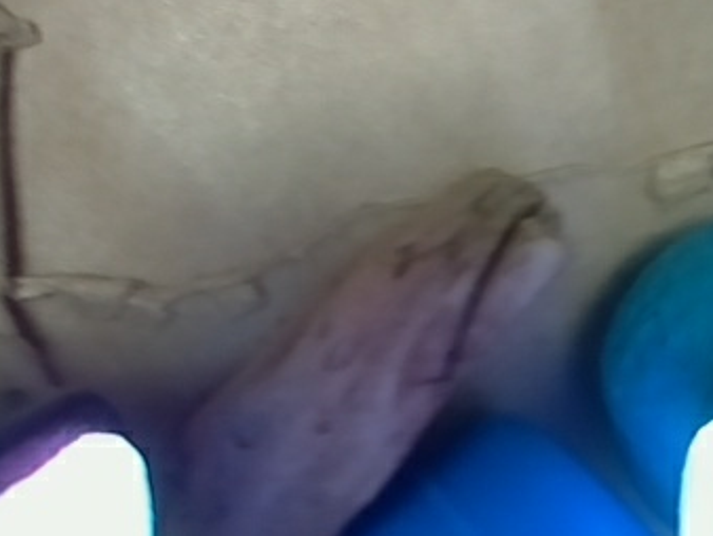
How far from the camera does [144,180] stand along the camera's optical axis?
0.344ft

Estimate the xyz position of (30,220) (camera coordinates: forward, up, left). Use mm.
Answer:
(107, 7, 50)

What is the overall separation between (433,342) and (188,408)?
0.146 ft

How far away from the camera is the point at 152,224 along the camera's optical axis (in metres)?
0.106

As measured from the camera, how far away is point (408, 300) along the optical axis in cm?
8.8

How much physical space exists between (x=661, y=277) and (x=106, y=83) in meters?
0.082

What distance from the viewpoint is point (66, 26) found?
0.100 metres

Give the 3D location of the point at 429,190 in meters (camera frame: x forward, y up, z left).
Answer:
(0.104, 0.011, -0.011)

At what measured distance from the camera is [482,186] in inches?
3.92

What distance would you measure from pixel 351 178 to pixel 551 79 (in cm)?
3.3

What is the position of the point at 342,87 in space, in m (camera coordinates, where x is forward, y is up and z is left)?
(0.101, 0.026, 0.002)

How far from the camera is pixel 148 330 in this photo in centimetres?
10.9

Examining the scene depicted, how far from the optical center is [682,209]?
4.06 inches

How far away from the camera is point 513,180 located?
3.89 inches

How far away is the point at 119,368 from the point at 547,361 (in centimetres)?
6.6

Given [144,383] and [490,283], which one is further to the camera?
[144,383]

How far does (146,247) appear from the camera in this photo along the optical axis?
10.7 centimetres

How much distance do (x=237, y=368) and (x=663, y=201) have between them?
0.070 meters

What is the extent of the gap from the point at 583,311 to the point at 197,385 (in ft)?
0.199
